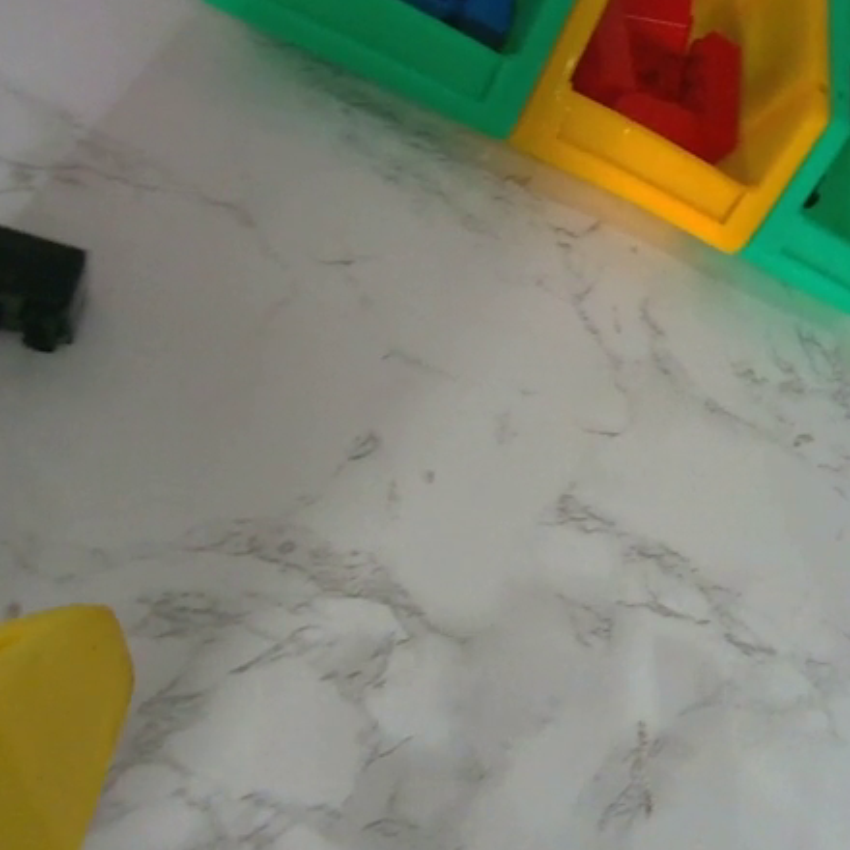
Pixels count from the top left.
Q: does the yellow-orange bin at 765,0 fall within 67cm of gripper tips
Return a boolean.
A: True
